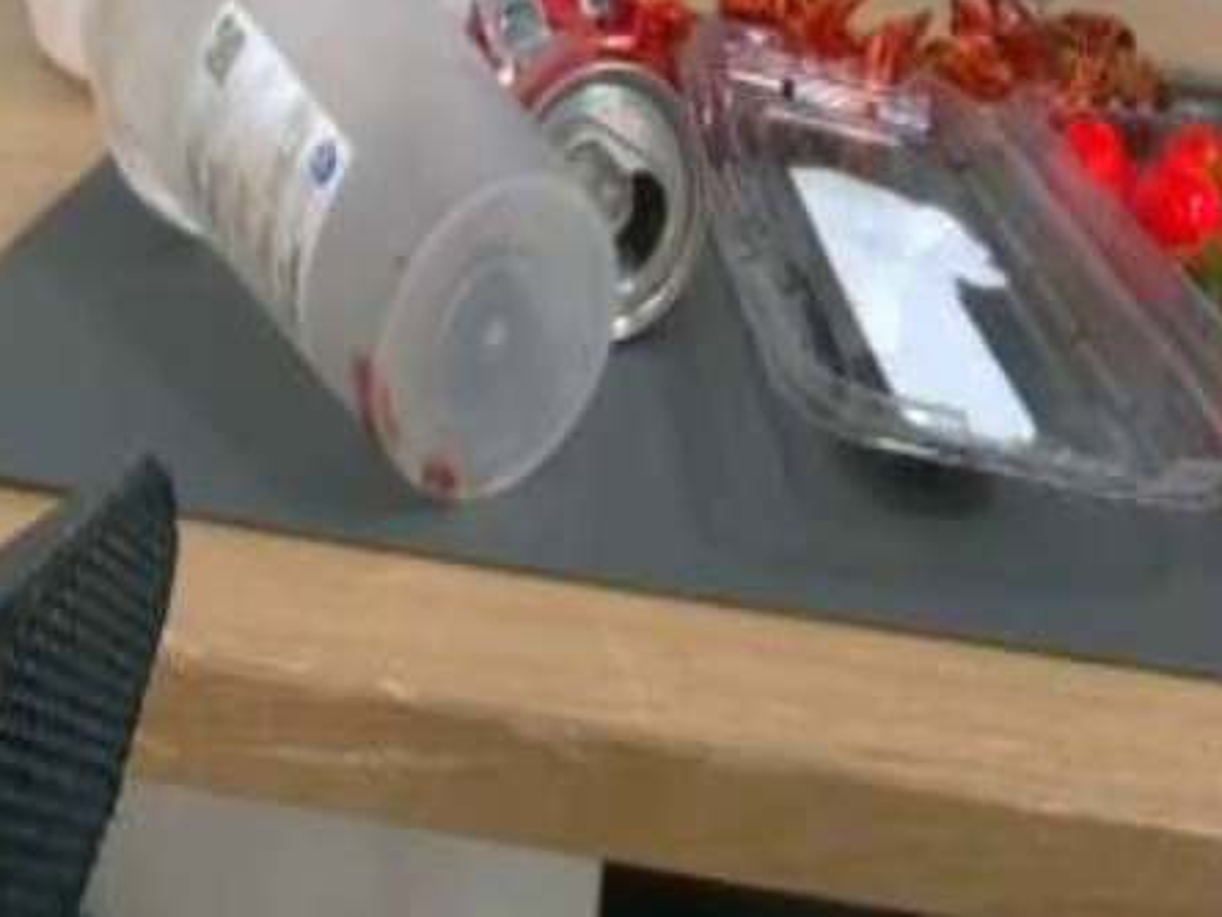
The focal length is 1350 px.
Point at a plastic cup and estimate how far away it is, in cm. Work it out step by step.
Pixel: (301, 106)
Endpoints: (213, 247), (485, 69)
Span in the image = sqrt((485 - 213)**2 + (247 - 69)**2) = 325 px
Real span ~ 6.6 cm
Distance = focal length * real span / span in the image = 1350 * 6.6 / 325 = 27.4 cm
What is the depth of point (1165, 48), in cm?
66.8
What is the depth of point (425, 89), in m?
0.263
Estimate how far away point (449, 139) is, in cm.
25.4
